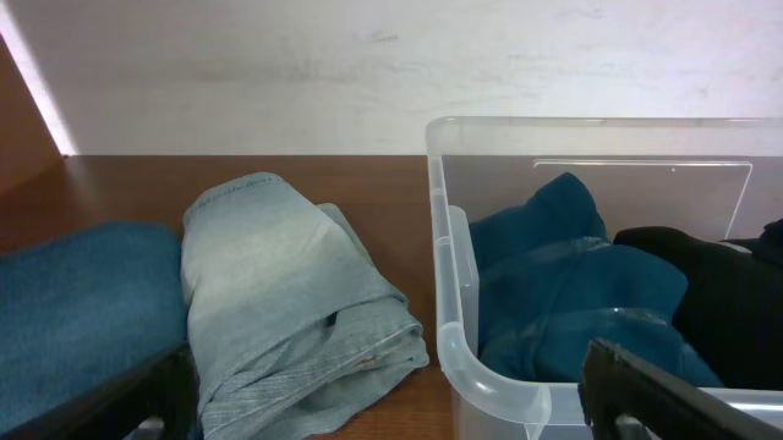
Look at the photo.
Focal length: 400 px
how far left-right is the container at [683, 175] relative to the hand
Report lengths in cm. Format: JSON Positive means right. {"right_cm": 26.3}
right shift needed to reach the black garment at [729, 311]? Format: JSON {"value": true}
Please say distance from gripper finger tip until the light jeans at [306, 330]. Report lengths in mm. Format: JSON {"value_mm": 178}
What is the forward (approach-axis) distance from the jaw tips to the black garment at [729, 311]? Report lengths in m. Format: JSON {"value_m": 0.121}
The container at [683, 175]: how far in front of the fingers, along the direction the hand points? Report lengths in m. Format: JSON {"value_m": 0.268}
